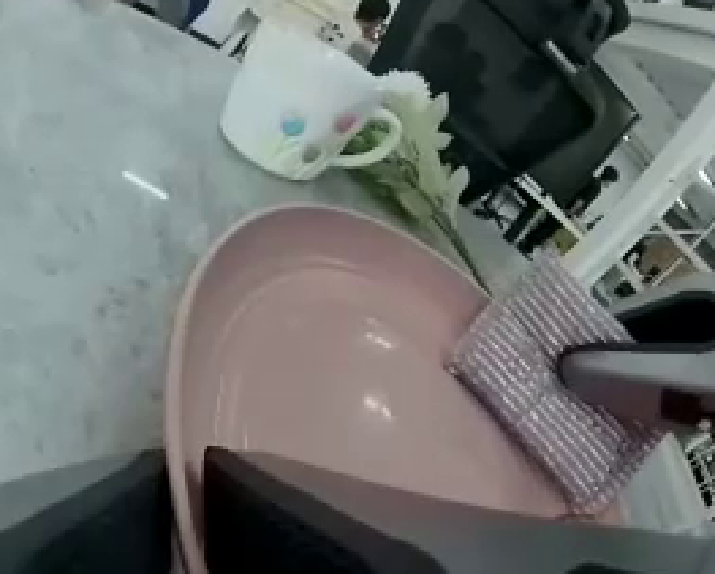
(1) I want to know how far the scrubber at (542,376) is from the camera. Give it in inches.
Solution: Around 9 inches
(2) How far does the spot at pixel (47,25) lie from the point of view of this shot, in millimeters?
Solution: Around 241 millimeters
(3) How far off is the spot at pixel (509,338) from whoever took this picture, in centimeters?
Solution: Around 24 centimeters
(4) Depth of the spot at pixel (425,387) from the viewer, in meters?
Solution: Around 0.22 meters
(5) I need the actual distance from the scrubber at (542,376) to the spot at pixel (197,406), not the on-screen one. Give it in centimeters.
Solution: Around 19 centimeters
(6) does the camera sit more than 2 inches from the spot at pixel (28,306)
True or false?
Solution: True
